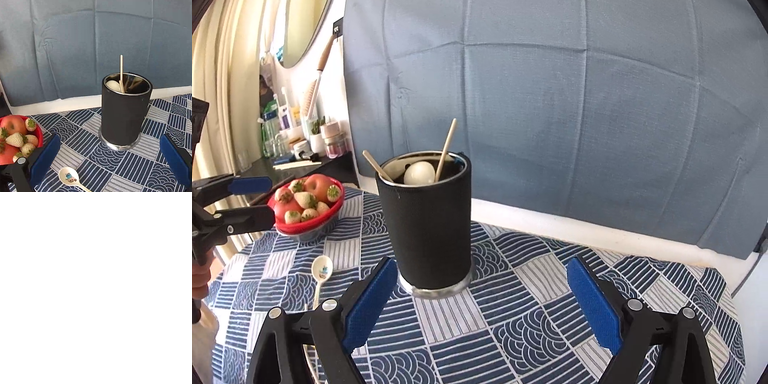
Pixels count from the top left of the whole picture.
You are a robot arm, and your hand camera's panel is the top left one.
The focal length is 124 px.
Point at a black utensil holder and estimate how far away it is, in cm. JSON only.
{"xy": [125, 113], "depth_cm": 23.5}
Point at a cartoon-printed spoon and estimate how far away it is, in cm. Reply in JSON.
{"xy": [71, 177], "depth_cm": 22.3}
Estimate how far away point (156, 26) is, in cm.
37.1
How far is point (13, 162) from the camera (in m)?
0.16
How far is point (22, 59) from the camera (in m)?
0.33
